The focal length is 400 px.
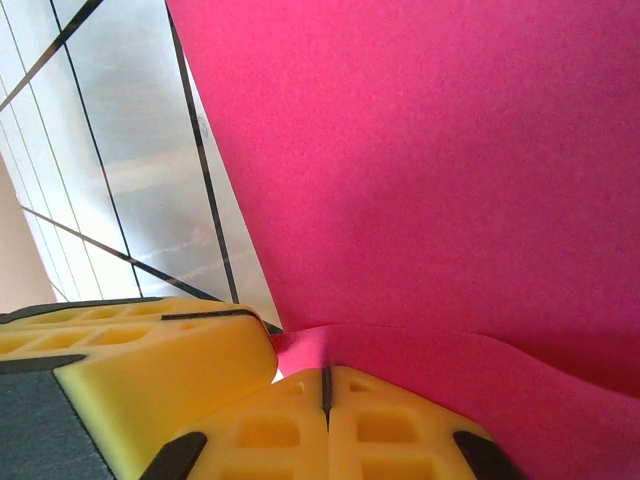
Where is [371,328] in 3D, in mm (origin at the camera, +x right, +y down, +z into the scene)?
(10, 17, 80)

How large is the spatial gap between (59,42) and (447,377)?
0.658ft

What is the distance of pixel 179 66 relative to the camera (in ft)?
0.334

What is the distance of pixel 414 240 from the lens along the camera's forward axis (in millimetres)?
65

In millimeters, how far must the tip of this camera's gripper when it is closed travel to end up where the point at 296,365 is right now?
13

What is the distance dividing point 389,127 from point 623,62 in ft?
0.098

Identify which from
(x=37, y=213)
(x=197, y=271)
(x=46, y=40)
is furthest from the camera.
(x=37, y=213)

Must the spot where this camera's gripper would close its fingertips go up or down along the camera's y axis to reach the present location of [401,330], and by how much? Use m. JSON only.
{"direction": "up", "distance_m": 0.018}

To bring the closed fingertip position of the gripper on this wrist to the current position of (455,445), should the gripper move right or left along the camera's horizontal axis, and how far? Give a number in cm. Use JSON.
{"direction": "right", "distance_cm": 1.8}

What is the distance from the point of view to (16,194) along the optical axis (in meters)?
0.488

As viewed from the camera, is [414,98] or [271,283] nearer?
[414,98]

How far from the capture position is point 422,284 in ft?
0.220

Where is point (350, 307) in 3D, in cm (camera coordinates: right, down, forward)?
(0.6, 1.3, 8.3)

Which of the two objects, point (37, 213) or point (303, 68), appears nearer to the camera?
point (303, 68)

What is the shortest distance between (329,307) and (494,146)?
0.164 ft

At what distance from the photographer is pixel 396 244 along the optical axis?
68mm

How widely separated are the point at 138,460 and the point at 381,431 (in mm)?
43

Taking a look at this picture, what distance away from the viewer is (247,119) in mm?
88

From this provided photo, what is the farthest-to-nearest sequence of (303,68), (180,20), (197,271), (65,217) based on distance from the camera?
(65,217) > (197,271) > (180,20) > (303,68)

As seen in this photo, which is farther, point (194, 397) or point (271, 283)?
point (271, 283)

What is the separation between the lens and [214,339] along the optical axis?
0.081 metres

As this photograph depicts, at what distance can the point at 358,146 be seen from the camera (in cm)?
6.8

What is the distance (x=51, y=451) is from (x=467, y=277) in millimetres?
75

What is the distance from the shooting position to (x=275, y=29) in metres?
0.072

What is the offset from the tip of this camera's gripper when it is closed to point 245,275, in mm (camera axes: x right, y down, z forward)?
(-23, -26, 19)

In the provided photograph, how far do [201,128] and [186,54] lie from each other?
18 mm

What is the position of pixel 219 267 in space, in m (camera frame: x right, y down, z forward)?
(-0.031, 0.007, 0.122)
